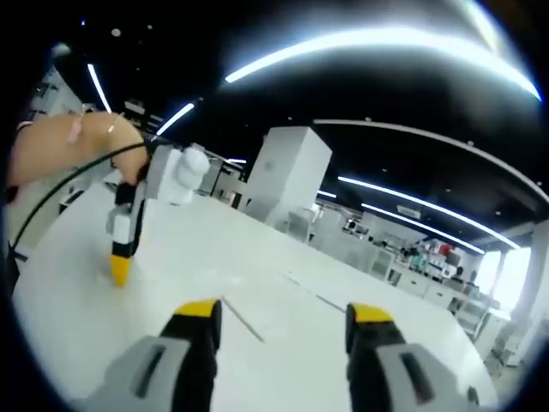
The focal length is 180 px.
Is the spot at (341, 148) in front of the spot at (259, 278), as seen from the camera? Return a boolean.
false

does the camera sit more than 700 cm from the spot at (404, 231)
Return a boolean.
false

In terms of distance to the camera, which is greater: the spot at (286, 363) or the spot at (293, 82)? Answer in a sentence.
The more distant is the spot at (293, 82).

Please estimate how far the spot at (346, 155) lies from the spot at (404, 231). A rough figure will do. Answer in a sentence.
I get 287 cm.

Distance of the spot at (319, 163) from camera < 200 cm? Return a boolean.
false

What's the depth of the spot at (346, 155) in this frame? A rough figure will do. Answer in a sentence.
I'd estimate 417 cm.

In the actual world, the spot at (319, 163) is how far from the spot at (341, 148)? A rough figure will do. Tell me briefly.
Best guess: 73 cm.

